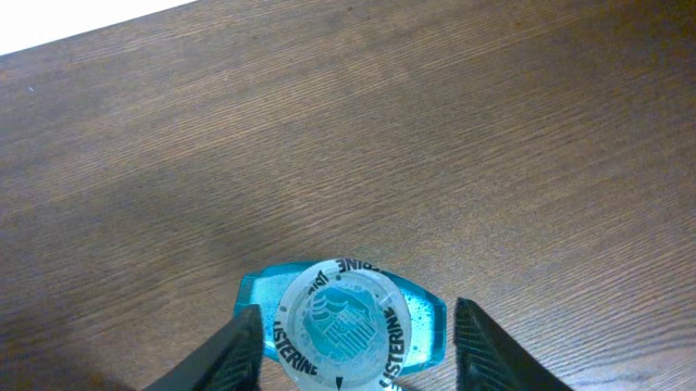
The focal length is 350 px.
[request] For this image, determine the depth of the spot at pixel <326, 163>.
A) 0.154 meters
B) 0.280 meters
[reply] B
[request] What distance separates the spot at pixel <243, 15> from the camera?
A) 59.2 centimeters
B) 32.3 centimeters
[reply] B
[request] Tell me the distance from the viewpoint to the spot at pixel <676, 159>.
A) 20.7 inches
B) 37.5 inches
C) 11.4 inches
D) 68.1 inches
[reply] C
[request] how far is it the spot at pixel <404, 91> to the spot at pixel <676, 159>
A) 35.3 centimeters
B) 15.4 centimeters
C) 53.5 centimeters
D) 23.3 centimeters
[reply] D
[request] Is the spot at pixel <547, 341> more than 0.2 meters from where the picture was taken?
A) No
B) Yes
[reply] B
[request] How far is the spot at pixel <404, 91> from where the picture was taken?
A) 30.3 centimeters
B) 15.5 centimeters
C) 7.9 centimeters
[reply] A
